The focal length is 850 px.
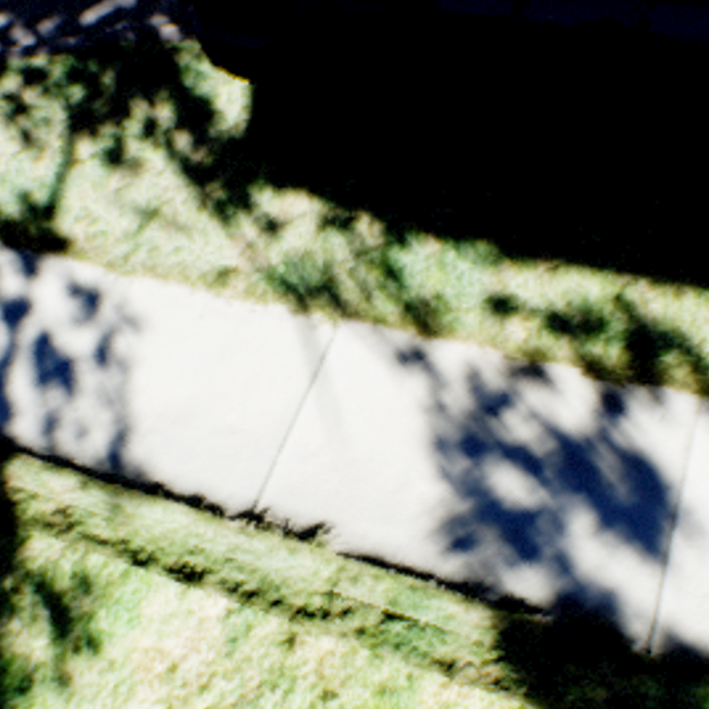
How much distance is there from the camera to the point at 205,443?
4139mm

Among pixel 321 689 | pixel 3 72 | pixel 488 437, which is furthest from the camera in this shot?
pixel 3 72

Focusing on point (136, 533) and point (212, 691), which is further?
point (136, 533)

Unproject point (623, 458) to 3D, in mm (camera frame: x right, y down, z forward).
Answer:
(1178, 473, 3715)

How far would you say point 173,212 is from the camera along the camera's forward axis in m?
5.02

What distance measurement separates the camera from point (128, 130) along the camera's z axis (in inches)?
216

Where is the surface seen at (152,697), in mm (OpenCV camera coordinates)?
(-886, 1507, 3602)

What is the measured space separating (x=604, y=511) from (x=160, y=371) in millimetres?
2318

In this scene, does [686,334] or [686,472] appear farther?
[686,334]

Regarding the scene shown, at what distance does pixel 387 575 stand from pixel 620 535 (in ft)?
3.27

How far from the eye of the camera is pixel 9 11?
6.62 metres

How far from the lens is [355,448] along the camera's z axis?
13.0 ft

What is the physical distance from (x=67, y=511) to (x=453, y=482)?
188 cm

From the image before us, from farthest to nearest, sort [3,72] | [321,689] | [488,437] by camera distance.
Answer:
[3,72]
[488,437]
[321,689]

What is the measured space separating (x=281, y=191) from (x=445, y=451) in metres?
1.94

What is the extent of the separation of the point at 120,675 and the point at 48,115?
12.4 feet

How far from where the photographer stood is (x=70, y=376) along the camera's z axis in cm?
451

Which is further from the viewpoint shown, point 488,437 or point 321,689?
point 488,437

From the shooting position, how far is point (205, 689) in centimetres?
358

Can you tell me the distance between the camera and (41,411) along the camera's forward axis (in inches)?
174

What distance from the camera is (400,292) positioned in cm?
441

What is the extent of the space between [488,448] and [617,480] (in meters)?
0.58

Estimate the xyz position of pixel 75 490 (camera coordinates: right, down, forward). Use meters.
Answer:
(-1.38, 0.68, 4.11)
